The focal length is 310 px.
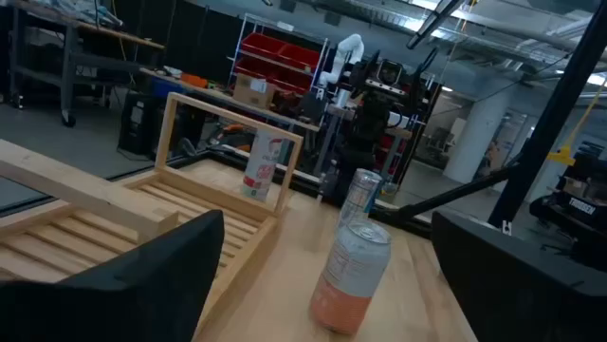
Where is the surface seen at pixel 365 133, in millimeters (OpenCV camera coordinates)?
(134, -90, 686)

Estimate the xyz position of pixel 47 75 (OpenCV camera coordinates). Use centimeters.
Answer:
(-263.2, -100.4, 310.1)

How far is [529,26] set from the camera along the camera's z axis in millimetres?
3704

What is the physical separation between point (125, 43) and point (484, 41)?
476.7 centimetres

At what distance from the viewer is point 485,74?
14.650 ft

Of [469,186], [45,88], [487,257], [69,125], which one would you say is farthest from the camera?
[45,88]

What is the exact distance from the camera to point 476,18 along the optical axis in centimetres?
384.8

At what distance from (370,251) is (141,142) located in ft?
9.440

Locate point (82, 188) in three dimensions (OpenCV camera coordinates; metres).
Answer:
(-0.112, 0.007, 0.153)

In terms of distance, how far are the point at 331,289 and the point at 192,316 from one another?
0.277 metres

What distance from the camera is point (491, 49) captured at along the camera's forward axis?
4.366m

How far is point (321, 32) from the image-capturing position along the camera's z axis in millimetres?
4649

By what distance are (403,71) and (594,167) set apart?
345.9 cm

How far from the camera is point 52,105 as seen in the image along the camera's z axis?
131.75 inches

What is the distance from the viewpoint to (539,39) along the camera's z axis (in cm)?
373.3

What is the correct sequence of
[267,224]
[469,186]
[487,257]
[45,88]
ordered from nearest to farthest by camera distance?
1. [487,257]
2. [267,224]
3. [469,186]
4. [45,88]

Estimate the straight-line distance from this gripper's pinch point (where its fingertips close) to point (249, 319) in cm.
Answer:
27.0

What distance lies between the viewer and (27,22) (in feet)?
9.745

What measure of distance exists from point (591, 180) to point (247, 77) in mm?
3413

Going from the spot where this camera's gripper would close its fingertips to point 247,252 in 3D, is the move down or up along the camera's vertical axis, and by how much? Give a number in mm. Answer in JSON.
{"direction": "down", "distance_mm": 87}

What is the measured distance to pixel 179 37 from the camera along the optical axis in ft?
13.179

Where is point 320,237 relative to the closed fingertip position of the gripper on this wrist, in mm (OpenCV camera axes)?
(17, 99, 460)

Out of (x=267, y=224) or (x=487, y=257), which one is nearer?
(x=487, y=257)

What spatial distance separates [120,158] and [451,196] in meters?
2.756

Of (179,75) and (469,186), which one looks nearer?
(469,186)

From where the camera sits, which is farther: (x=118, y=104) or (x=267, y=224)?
(x=118, y=104)

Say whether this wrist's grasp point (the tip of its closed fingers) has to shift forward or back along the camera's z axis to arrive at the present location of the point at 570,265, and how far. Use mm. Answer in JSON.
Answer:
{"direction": "back", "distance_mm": 41}
